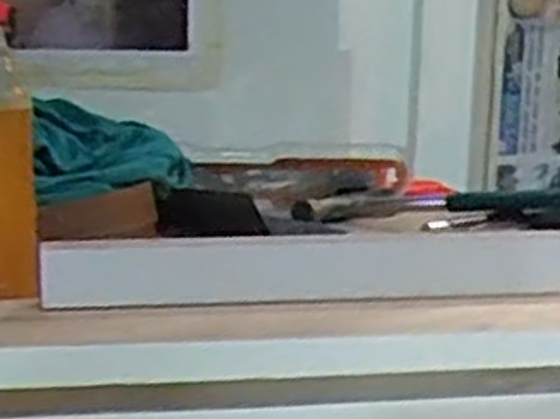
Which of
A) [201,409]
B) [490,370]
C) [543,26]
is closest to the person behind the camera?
[201,409]

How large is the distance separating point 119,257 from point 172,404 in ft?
0.721

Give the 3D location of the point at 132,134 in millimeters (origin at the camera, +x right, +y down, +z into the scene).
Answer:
(-118, -60, 884)

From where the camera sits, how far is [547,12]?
96.64 inches

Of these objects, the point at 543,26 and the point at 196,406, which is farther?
the point at 543,26

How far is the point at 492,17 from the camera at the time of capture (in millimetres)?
2456

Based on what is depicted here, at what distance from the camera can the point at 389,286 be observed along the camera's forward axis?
63.2 cm

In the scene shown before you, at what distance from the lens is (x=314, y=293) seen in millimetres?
631

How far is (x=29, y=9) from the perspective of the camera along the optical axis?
3.792 feet

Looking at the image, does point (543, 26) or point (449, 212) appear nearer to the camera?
point (449, 212)

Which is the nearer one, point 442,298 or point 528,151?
point 442,298

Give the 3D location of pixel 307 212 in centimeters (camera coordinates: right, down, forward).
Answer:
(2.3, 0.3, 91.4)

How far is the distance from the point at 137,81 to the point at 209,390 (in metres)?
0.804

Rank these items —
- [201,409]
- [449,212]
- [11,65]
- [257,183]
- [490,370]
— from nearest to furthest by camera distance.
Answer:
1. [201,409]
2. [490,370]
3. [449,212]
4. [257,183]
5. [11,65]

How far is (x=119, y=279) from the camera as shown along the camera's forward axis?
2.000 ft

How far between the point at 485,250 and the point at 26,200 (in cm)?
27.0

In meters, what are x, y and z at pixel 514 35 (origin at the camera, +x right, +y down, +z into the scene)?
(0.514, -0.381, 2.459)

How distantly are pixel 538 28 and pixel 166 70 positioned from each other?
147.7 centimetres

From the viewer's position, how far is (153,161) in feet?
2.687

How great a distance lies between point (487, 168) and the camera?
2574 mm

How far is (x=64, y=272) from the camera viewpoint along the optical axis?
60.3cm

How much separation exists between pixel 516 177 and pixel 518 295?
6.455 ft

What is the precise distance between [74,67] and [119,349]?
633 millimetres
